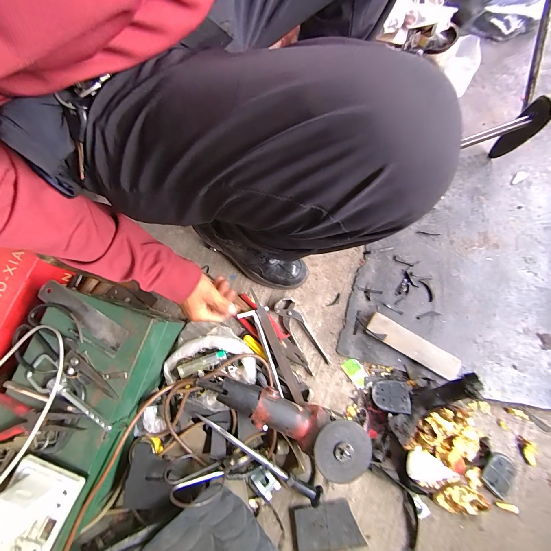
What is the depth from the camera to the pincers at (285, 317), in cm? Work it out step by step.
Opposite edges: (288, 296), (329, 365)
Physical size across the line of sight: about 15.8 cm
Size in pixels = sqrt((329 - 288)^2 + (365 - 296)^2) = 80 px
Focal length: about 270 px
Depth = focal length * physical size / size in pixels = 270 * 15.8 / 80 = 53.3 cm
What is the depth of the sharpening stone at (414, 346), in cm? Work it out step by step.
Opposite edges: (369, 321), (459, 373)
Physical size across the line of sight: about 20.3 cm
Size in pixels = sqrt((459 - 369)^2 + (373 - 321)^2) = 104 px
Depth = focal length * physical size / size in pixels = 270 * 20.3 / 104 = 52.7 cm
